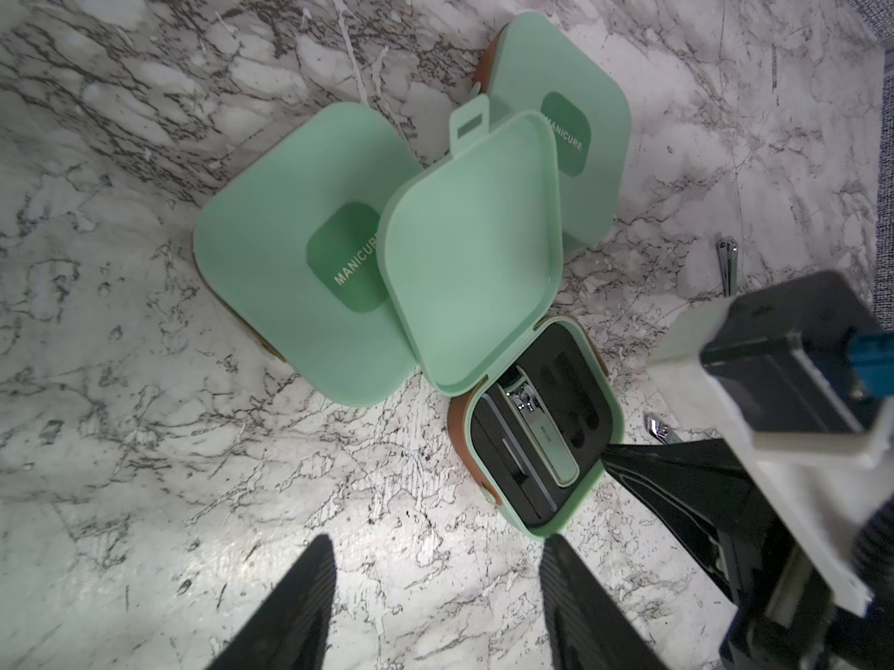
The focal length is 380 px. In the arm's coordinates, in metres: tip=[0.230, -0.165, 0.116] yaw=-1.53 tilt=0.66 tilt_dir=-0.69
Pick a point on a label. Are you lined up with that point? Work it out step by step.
Label: at (343, 263)
Going straight down, the gripper lands at: (332, 449)
Offset right in the image ≈ -0.002 m
Offset up in the image ≈ 0.082 m
Image right, in the arm's axes = (cos(yaw), sin(yaw)) = (cos(-1.53), sin(-1.53)) = (0.041, -0.999)
Image up, in the arm's axes = (-sin(yaw), cos(yaw)) = (0.999, 0.041)
Move = offset right * image right + offset up * image up = -0.002 * (0.041, -0.999) + 0.082 * (0.999, 0.041) = (0.082, 0.005) m
Target = tip + move = (0.230, -0.165) + (0.082, 0.005) = (0.312, -0.160) m
Length of the move = sqrt(0.082^2 + 0.005^2) = 0.082 m
Lined up (within 0.02 m)? 0.082 >= 0.02, so no
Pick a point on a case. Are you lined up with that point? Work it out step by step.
Case: at (533, 73)
Going straight down, the gripper lands at: (332, 449)
Offset right in the image ≈ 0.104 m
Offset up in the image ≈ 0.191 m
Image right, in the arm's axes = (cos(yaw), sin(yaw)) = (cos(-1.53), sin(-1.53)) = (0.041, -0.999)
Image up, in the arm's axes = (-sin(yaw), cos(yaw)) = (0.999, 0.041)
Move = offset right * image right + offset up * image up = 0.104 * (0.041, -0.999) + 0.191 * (0.999, 0.041) = (0.195, -0.096) m
Target = tip + move = (0.230, -0.165) + (0.195, -0.096) = (0.425, -0.261) m
Length of the move = sqrt(0.195^2 + (-0.096)^2) = 0.217 m
Lined up (within 0.02 m)? 0.217 >= 0.02, so no
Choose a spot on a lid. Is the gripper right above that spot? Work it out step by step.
Lid: at (470, 226)
Going straight down, the gripper lands at: (332, 449)
Offset right in the image ≈ 0.048 m
Offset up in the image ≈ 0.097 m
Image right, in the arm's axes = (cos(yaw), sin(yaw)) = (cos(-1.53), sin(-1.53)) = (0.041, -0.999)
Image up, in the arm's axes = (-sin(yaw), cos(yaw)) = (0.999, 0.041)
Move = offset right * image right + offset up * image up = 0.048 * (0.041, -0.999) + 0.097 * (0.999, 0.041) = (0.099, -0.044) m
Target = tip + move = (0.230, -0.165) + (0.099, -0.044) = (0.329, -0.209) m
Length of the move = sqrt(0.099^2 + (-0.044)^2) = 0.108 m
Lined up (within 0.02 m)? 0.108 >= 0.02, so no
